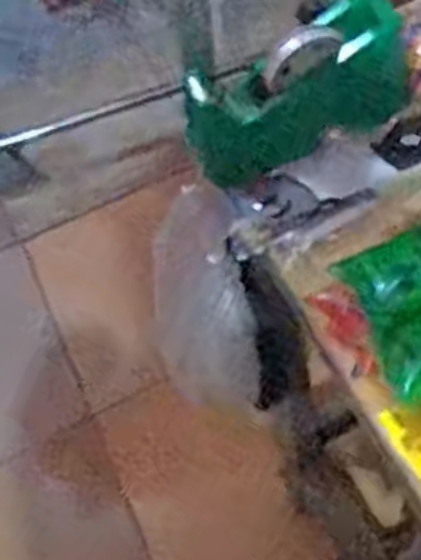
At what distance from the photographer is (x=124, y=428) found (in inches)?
61.22

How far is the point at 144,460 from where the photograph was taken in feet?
5.110

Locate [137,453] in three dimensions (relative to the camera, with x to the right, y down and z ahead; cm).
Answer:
(-11.5, 27.3, 155.9)

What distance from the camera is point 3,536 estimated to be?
5.151 ft

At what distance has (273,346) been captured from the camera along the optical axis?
108.7 centimetres

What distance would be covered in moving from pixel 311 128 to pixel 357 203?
0.079 m

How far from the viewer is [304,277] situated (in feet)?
2.518

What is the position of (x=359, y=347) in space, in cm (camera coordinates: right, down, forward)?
(11.5, 5.1, 72.3)

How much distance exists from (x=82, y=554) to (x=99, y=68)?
44.35 inches

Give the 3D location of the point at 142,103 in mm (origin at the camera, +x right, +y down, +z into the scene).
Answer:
(-135, -351, 1847)

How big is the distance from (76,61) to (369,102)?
1.461 metres

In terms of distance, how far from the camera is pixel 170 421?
1.542m

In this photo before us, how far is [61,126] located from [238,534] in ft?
2.730

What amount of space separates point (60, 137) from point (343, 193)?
1.109 m

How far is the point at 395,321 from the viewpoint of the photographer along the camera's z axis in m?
0.677

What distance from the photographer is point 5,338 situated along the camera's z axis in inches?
75.69

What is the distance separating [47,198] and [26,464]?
1.787ft

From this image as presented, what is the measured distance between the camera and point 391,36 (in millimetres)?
794
